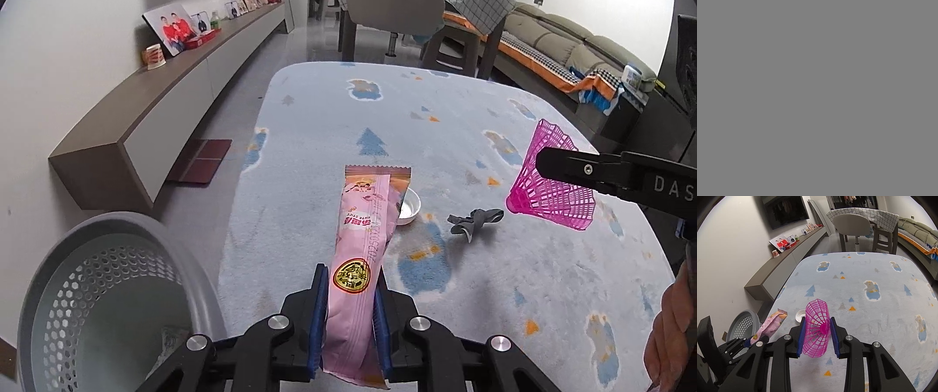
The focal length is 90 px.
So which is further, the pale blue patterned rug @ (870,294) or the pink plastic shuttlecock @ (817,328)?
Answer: the pale blue patterned rug
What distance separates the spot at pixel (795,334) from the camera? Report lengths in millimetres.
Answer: 84 mm
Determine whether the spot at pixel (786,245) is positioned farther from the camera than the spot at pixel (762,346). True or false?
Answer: true
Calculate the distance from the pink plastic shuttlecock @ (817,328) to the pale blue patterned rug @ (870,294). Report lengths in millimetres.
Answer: 203 mm
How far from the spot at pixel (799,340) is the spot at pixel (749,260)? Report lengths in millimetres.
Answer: 1032 mm
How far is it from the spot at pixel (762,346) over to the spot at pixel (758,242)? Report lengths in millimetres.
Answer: 1169 mm
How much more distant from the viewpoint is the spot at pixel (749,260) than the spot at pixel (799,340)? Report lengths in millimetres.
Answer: 623 mm
